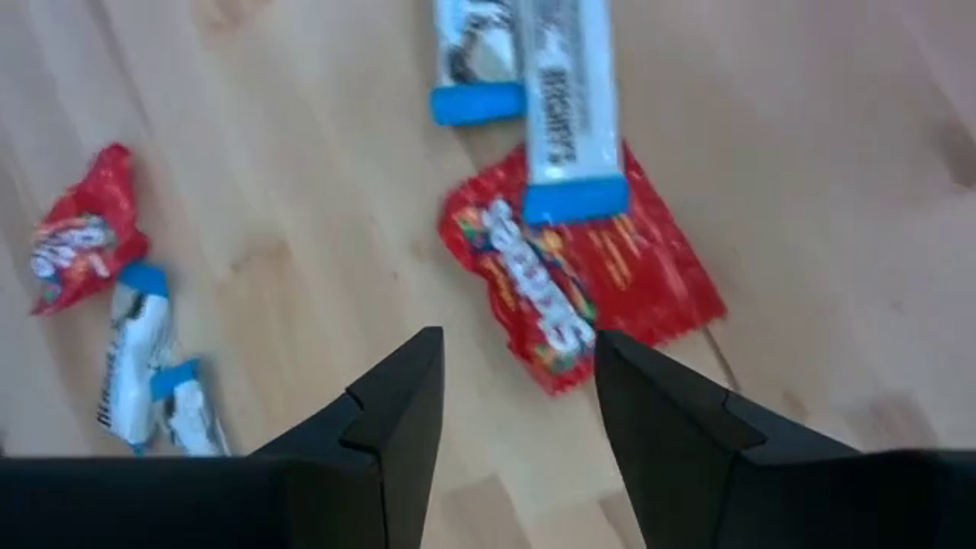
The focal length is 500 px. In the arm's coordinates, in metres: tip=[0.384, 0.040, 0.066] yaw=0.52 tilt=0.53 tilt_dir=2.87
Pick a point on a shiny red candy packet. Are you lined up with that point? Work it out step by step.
Shiny red candy packet: pixel (89, 241)
Spot straight below the gripper: (585, 329)
Gap right in the picture ≈ -0.223 m
Gap up in the picture ≈ 0.032 m
Picture right, in the arm's axes = (cos(yaw), sin(yaw)) = (cos(0.52), sin(0.52)) = (0.868, 0.497)
Picture up, in the arm's axes = (-sin(yaw), cos(yaw)) = (-0.497, 0.868)
Move = gap right * picture right + gap up * picture up = -0.223 * (0.868, 0.497) + 0.032 * (-0.497, 0.868) = (-0.209, -0.083) m
Goal = tip + move = (0.384, 0.040) + (-0.209, -0.083) = (0.175, -0.043) m
Length of the move = sqrt((-0.209)^2 + (-0.083)^2) = 0.225 m
Lined up (within 0.02 m)? 0.225 >= 0.02, so no
